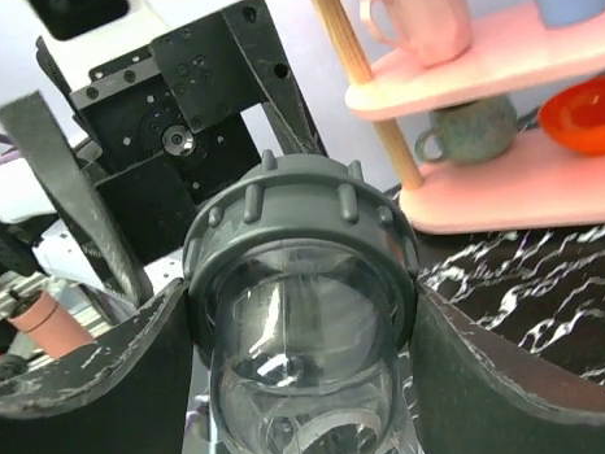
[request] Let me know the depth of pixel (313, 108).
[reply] 74.9 cm
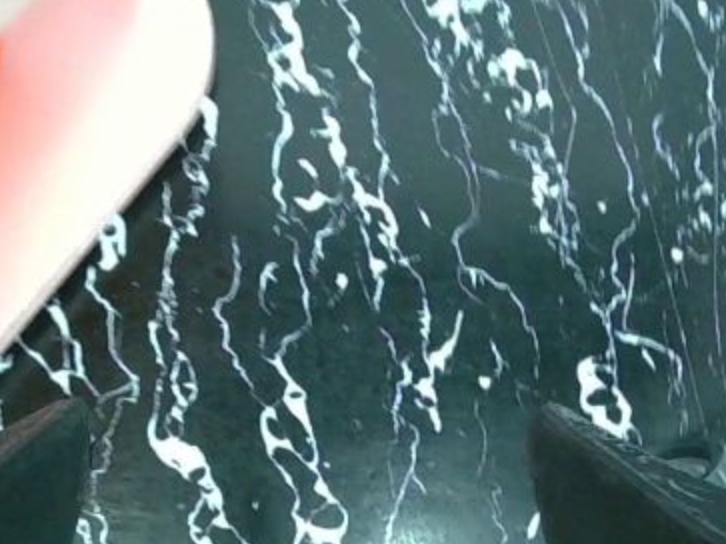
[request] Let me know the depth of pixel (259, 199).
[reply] 42.3 cm
